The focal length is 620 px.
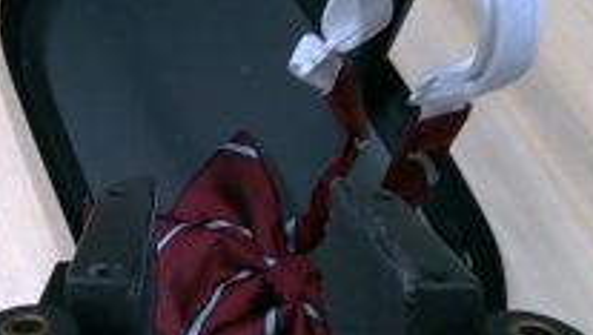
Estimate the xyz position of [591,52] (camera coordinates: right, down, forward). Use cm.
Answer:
(14.1, -5.6, 33.6)

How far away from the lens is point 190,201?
0.897 feet

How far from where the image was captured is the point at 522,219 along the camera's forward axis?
0.301 meters

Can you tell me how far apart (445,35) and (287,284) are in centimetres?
16.3

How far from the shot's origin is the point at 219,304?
0.246 meters

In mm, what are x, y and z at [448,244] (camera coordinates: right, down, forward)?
(65, 34, 289)

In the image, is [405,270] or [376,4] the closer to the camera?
[405,270]

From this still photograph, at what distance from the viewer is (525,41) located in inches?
4.85

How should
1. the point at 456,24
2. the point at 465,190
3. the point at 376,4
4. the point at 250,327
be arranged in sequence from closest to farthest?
the point at 376,4 → the point at 250,327 → the point at 465,190 → the point at 456,24

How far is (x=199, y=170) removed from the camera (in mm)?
288

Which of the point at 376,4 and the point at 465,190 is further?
the point at 465,190

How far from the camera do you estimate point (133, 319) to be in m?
0.070

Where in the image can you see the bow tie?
[250, 322]

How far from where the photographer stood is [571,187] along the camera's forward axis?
1.015ft

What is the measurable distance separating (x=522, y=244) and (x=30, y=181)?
22.6 cm

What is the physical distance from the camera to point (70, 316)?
0.221 feet

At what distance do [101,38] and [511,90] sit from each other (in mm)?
203

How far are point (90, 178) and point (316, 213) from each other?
11.3cm
